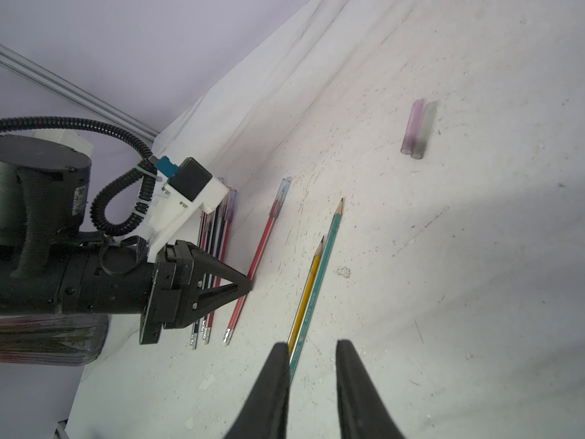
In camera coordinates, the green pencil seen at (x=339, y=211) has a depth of 0.243 m.
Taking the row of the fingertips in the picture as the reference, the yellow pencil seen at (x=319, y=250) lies above it.
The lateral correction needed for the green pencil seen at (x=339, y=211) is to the right.
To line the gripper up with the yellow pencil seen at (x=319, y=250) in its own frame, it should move 0.009 m right and 0.050 m down.
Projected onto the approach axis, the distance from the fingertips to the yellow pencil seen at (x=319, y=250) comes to 0.140 m.
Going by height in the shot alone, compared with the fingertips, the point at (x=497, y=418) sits lower.
